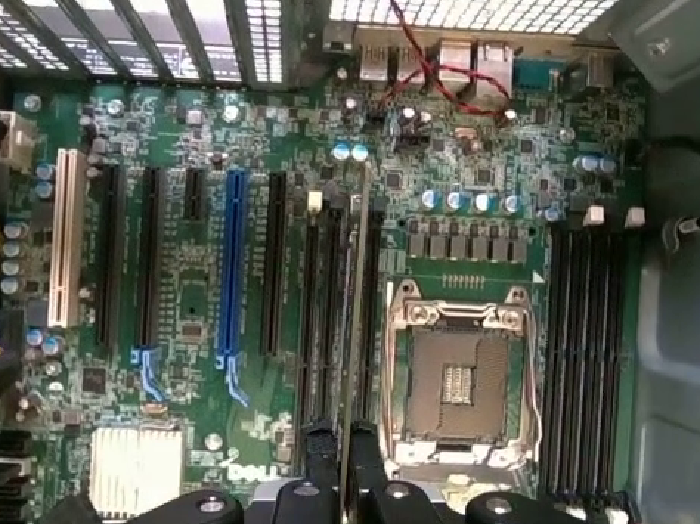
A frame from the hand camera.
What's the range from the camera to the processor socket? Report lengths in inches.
11.4 inches

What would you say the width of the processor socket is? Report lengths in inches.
1.9 inches

